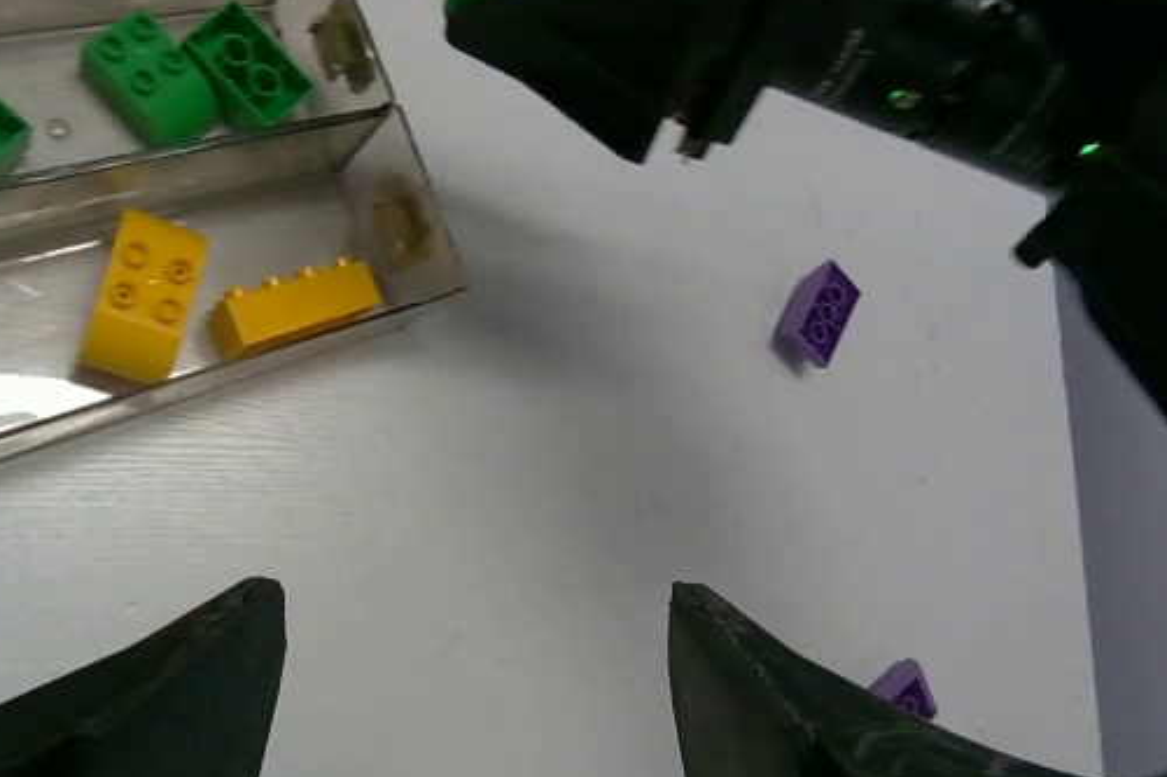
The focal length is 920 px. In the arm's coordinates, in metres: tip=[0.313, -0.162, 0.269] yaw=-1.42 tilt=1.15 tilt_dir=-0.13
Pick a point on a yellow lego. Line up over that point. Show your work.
Yellow lego: at (145, 297)
Where the gripper would land: (153, 640)
Gap right in the image ≈ -0.022 m
Gap up in the image ≈ 0.123 m
Image right, in the arm's axes = (cos(yaw), sin(yaw)) = (cos(-1.42), sin(-1.42)) = (0.150, -0.989)
Image up, in the arm's axes = (-sin(yaw), cos(yaw)) = (0.989, 0.150)
Move = gap right · image right + gap up · image up = -0.022 · (0.150, -0.989) + 0.123 · (0.989, 0.150) = (0.118, 0.040) m
New position = tip + move = (0.313, -0.162) + (0.118, 0.040) = (0.431, -0.122) m
Length of the move = √(0.118² + 0.040²) = 0.125 m
Lined up before moving (within 0.02 m)? 0.125 ≥ 0.02, so no
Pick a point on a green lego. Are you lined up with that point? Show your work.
Green lego: at (136, 68)
Where the gripper would land: (153, 640)
Gap right in the image ≈ -0.031 m
Gap up in the image ≈ 0.219 m
Image right, in the arm's axes = (cos(yaw), sin(yaw)) = (cos(-1.42), sin(-1.42)) = (0.150, -0.989)
Image up, in the arm's axes = (-sin(yaw), cos(yaw)) = (0.989, 0.150)
Move = gap right · image right + gap up · image up = -0.031 · (0.150, -0.989) + 0.219 · (0.989, 0.150) = (0.212, 0.064) m
New position = tip + move = (0.313, -0.162) + (0.212, 0.064) = (0.525, -0.098) m
Length of the move = √(0.212² + 0.064²) = 0.221 m
Lined up (within 0.02 m)? 0.221 ≥ 0.02, so no
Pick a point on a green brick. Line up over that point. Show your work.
Green brick: at (250, 71)
Where the gripper would land: (153, 640)
Gap right in the image ≈ 0.012 m
Gap up in the image ≈ 0.232 m
Image right, in the arm's axes = (cos(yaw), sin(yaw)) = (cos(-1.42), sin(-1.42)) = (0.150, -0.989)
Image up, in the arm's axes = (-sin(yaw), cos(yaw)) = (0.989, 0.150)
Move = gap right · image right + gap up · image up = 0.012 · (0.150, -0.989) + 0.232 · (0.989, 0.150) = (0.231, 0.023) m
New position = tip + move = (0.313, -0.162) + (0.231, 0.023) = (0.544, -0.139) m
Length of the move = √(0.231² + 0.023²) = 0.232 m
Lined up before moving (within 0.02 m)? 0.232 ≥ 0.02, so no
